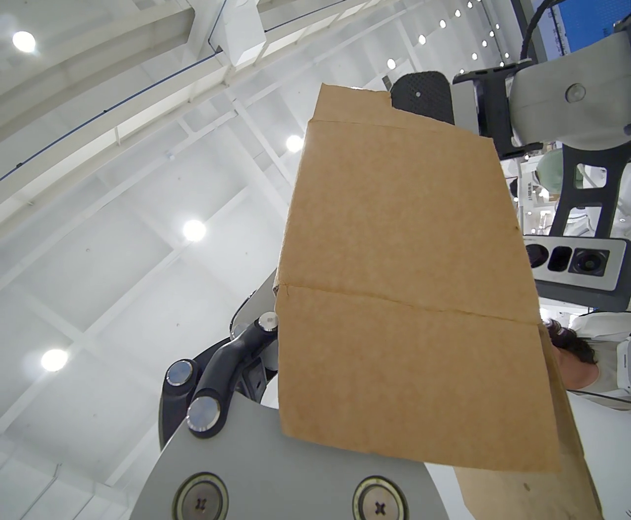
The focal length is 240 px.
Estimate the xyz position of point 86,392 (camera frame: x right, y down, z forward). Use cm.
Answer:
(-294.6, 182.0, 296.0)

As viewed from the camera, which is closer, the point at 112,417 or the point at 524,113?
the point at 524,113

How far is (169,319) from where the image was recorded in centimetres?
332.3

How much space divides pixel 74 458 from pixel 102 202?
11.515 ft

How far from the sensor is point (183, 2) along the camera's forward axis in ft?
8.62

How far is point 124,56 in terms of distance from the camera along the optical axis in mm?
2818

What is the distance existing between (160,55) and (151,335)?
3929 millimetres

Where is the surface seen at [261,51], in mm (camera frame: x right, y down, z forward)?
(-680, -2934, 3265)

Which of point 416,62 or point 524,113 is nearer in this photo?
point 524,113

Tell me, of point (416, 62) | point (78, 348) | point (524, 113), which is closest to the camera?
point (524, 113)

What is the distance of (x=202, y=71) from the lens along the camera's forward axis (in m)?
2.87

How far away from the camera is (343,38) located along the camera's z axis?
4054 mm

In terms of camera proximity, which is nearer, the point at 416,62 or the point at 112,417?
the point at 112,417

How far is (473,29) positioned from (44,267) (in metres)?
9.91

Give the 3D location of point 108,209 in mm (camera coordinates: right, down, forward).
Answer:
(-2574, -592, 2970)

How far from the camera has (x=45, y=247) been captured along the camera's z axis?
106.08 inches

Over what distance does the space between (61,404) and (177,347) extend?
5.175 ft

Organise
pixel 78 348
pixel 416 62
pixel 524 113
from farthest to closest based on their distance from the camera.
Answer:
pixel 416 62 → pixel 78 348 → pixel 524 113

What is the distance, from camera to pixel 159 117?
298.5 centimetres

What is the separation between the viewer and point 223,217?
353.4 cm

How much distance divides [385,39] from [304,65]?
206.4 centimetres

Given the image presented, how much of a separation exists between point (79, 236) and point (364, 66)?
532.1 cm

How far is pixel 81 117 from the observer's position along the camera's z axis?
2.79 m
